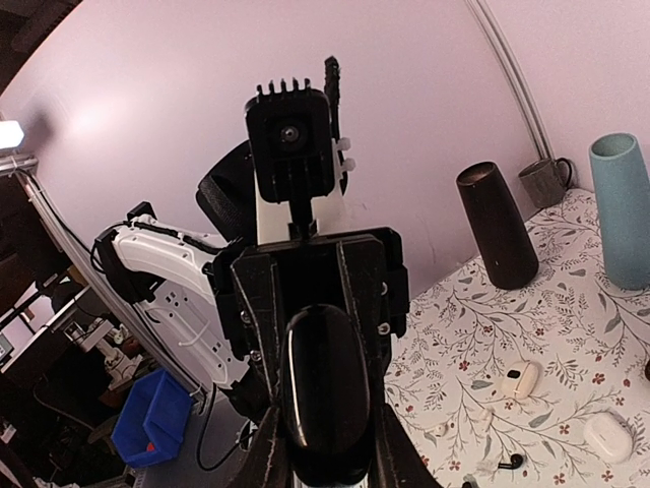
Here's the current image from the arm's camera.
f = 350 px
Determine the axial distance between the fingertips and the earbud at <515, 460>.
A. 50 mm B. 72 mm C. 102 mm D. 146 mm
C
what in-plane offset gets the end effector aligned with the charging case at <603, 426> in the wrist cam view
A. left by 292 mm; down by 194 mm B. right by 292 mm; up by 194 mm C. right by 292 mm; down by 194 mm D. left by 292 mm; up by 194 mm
C
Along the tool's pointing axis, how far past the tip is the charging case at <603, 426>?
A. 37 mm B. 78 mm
B
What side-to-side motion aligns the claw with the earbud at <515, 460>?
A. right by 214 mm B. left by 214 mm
A
